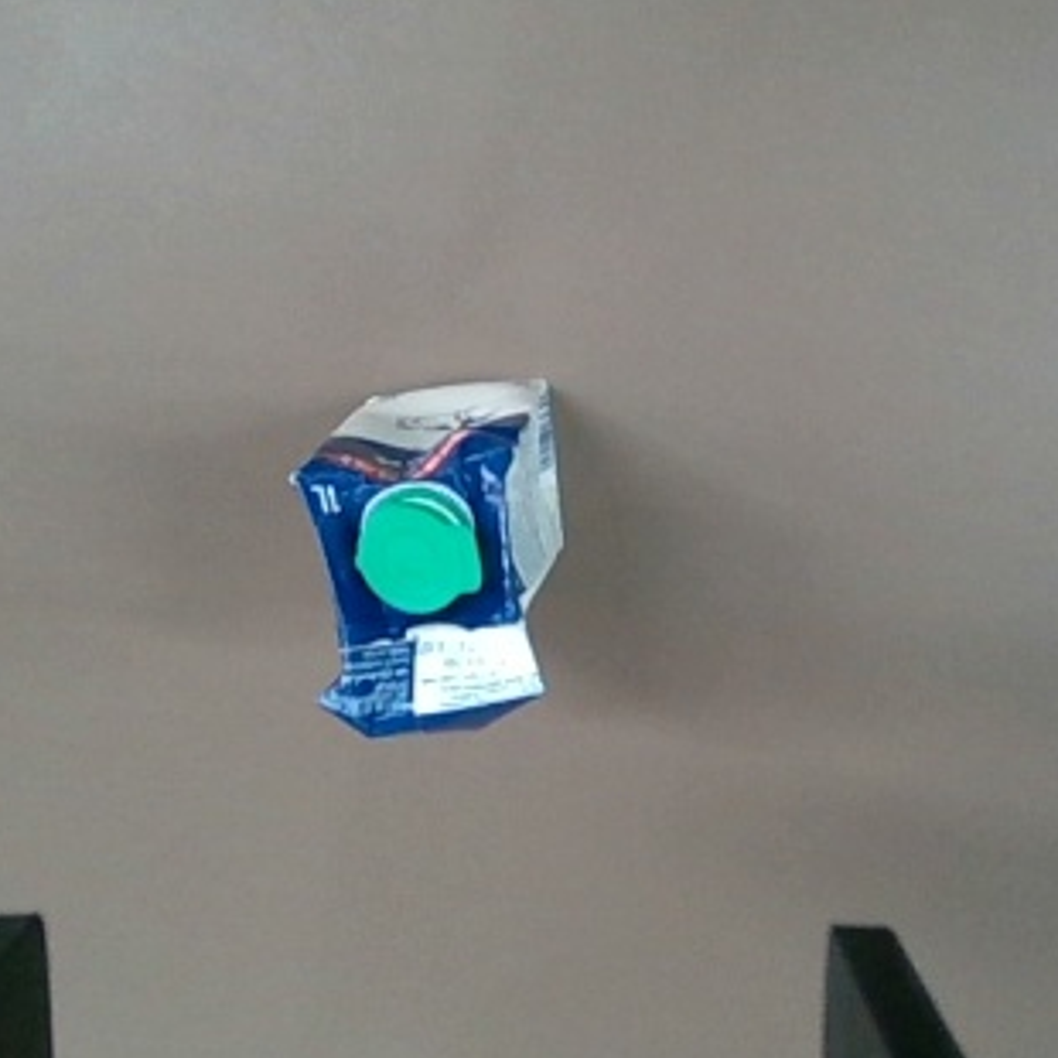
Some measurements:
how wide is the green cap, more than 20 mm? Yes.
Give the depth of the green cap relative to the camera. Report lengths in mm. 347
